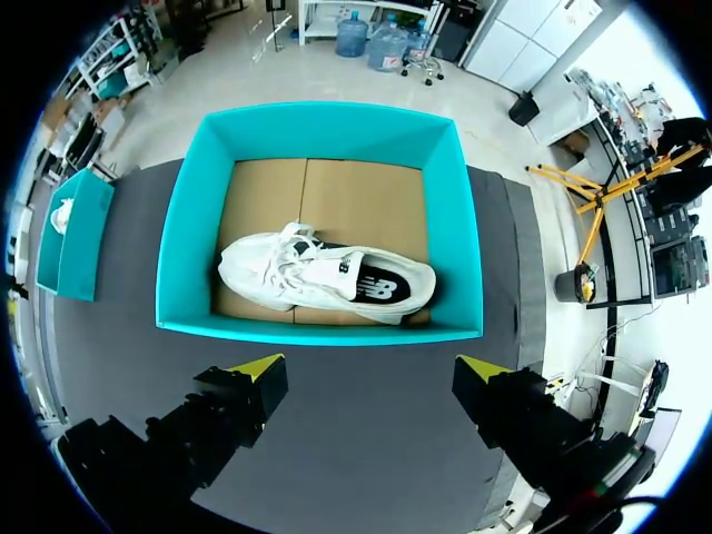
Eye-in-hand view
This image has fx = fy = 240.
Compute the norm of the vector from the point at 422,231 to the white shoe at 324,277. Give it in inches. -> 8.1 inches
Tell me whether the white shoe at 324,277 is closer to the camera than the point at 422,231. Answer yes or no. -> yes
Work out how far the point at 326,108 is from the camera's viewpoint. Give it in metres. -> 0.254 metres
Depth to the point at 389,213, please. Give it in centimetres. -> 37.8 centimetres
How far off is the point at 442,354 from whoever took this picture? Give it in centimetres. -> 36.2 centimetres
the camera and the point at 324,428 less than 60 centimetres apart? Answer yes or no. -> yes
